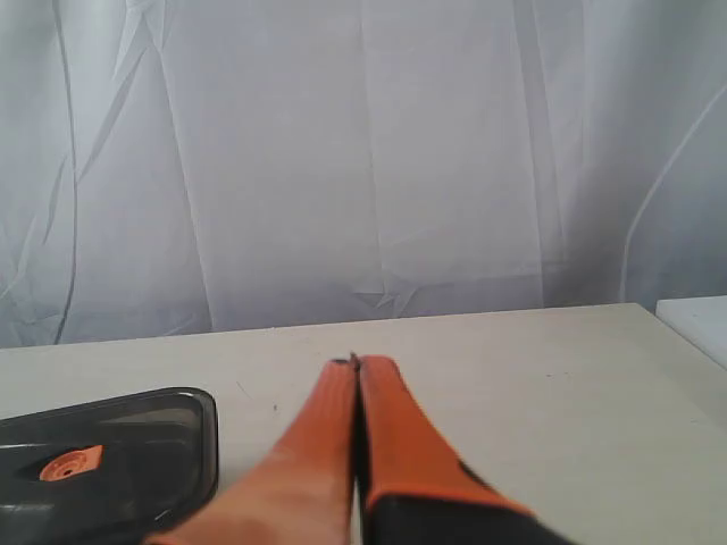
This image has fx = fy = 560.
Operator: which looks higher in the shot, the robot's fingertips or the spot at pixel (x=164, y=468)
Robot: The robot's fingertips
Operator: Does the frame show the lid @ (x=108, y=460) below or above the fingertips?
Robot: Below
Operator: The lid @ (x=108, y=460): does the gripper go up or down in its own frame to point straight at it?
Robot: Down
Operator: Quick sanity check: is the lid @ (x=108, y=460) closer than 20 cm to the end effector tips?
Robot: No
